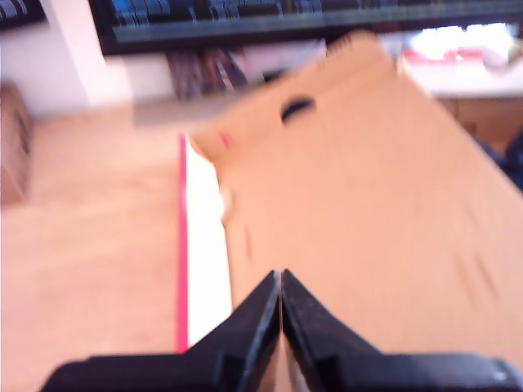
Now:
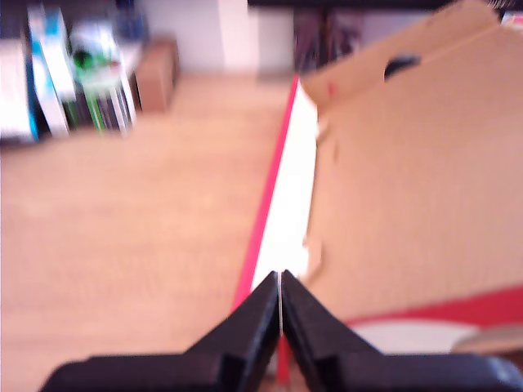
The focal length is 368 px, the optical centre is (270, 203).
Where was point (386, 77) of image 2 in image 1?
[285, 123]
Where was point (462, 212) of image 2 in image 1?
hidden
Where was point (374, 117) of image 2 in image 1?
[282, 192]
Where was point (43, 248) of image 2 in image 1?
out of view
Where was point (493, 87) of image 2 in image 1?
[403, 172]
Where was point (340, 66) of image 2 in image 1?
[231, 117]
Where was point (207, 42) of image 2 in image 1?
[60, 80]
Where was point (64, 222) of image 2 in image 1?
out of view
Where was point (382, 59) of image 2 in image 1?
[276, 105]
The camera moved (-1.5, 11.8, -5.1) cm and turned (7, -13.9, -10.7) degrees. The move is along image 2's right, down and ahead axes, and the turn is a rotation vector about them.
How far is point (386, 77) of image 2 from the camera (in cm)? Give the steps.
In image 1: (285, 123)
Lens distortion: small
With the camera's turn undone = (285, 123) rotated by (-7, 13.9, 10.7) degrees = (387, 179)
Disparity in y = 179 - 77 = 102 px
Pixels from centre = 179 - 203 = -24 px
Depth = (focal length × move down - pixels from centre × move ahead) / disparity = (368 × 11.8 - (-24) × (-5.1)) / 102 = (4342.4 - 122.4) / 102 = 4220 / 102 = 41.4 cm
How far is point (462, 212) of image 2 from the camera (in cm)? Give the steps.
In image 1: hidden, so can't triangulate
Depth ≈ 20.3 cm
